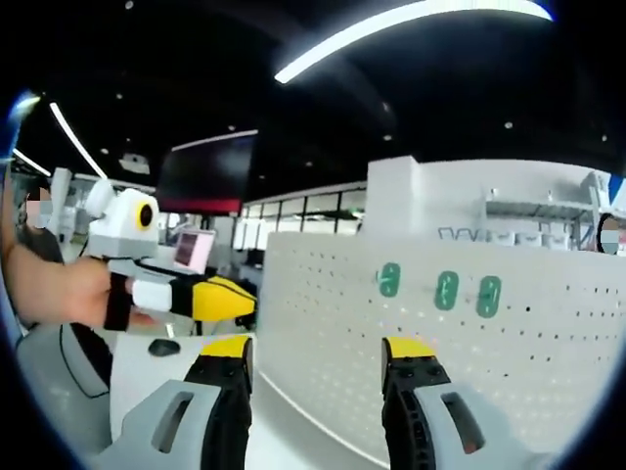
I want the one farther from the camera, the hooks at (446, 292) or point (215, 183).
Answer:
point (215, 183)
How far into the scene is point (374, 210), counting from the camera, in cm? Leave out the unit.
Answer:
282.3
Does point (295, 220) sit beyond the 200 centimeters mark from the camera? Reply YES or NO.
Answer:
YES
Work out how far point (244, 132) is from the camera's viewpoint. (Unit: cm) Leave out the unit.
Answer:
70.3
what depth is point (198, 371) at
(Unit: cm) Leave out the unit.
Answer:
6.0
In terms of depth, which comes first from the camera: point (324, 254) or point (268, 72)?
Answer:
point (324, 254)
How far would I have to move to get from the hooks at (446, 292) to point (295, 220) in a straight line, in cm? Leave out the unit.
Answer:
478.4
